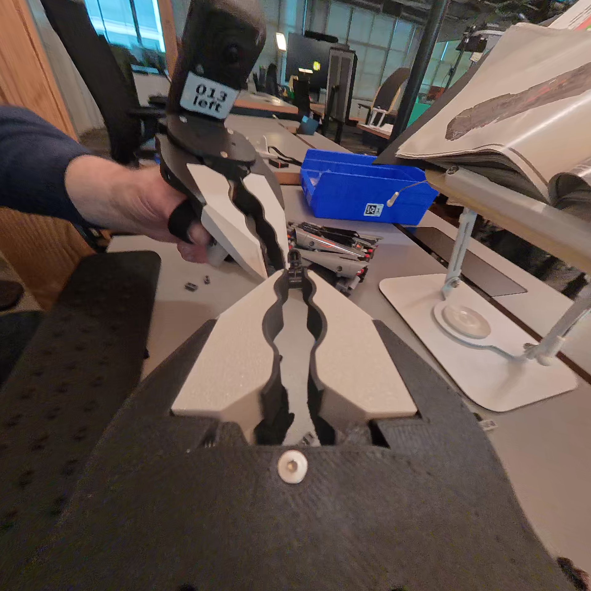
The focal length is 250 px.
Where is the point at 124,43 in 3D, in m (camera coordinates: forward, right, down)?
(4.361, -3.002, -4.426)

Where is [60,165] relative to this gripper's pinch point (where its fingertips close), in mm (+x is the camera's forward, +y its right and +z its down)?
(101, -241, -118)

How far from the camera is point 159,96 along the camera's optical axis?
4.625ft

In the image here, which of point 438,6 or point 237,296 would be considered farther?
point 438,6

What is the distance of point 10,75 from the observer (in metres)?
0.407

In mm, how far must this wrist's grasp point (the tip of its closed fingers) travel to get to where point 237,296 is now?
209

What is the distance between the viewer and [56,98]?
0.515m

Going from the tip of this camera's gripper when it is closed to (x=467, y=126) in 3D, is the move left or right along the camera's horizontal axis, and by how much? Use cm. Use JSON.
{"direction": "right", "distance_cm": 21.9}

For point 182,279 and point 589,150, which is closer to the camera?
point 589,150

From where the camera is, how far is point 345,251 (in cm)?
34.1

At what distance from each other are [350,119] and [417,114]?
63.62 inches

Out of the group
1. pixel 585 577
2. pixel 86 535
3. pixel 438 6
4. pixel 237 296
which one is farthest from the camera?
pixel 438 6

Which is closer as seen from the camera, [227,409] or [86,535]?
[86,535]

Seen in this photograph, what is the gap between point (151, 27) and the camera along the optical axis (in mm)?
4354

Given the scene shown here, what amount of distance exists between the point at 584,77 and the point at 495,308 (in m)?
0.277

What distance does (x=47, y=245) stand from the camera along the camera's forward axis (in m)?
0.567

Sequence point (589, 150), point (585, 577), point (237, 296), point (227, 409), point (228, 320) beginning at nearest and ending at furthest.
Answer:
point (227, 409) < point (228, 320) < point (585, 577) < point (589, 150) < point (237, 296)

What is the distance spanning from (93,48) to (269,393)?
5.423 ft

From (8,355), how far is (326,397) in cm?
47.0

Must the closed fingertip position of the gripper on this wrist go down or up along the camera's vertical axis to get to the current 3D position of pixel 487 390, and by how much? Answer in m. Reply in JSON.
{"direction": "down", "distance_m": 0.120}

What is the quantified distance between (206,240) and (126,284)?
0.624ft

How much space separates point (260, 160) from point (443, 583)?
25.9 centimetres

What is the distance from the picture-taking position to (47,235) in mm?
553

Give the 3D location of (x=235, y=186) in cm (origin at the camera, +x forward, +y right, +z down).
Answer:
(21.6, -5.2, -9.5)

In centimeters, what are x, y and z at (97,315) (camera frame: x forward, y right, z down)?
(26.7, -21.3, 2.1)

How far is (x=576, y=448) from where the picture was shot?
0.239 m

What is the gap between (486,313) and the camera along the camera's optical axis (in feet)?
1.232
